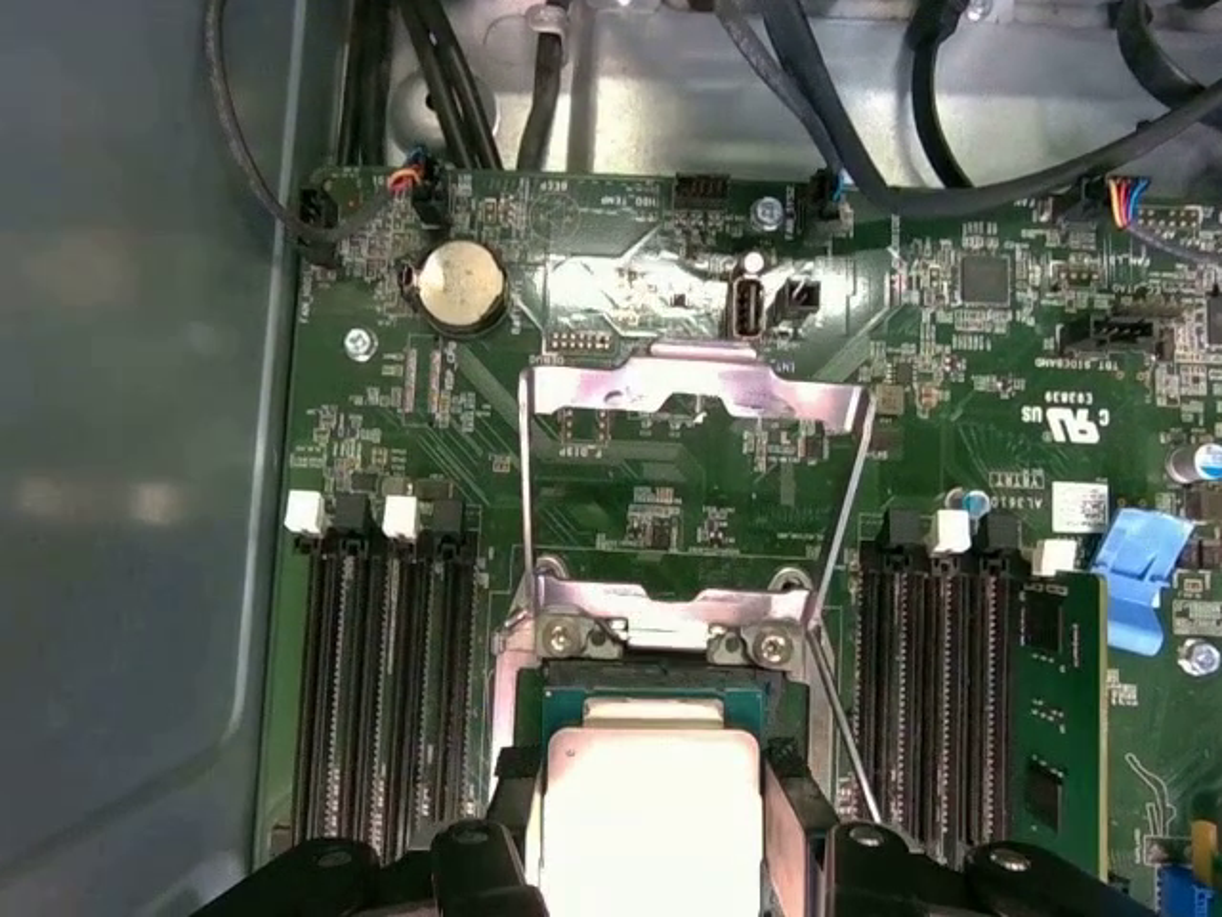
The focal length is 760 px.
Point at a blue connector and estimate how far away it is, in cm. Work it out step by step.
Position in the image: (1138, 553)
Edge pixels: (1115, 648), (1151, 511)
Apparent span = √((1151 - 1115)² + (648 - 511)²) = 142 px
Real span ≈ 3.1 cm
Distance = focal length · real span / apparent span = 760 · 3.1 / 142 = 16.6 cm
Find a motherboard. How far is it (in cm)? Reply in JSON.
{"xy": [965, 457], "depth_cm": 17.4}
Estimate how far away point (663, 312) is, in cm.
17.8
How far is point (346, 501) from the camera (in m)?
0.158
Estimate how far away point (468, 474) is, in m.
0.175
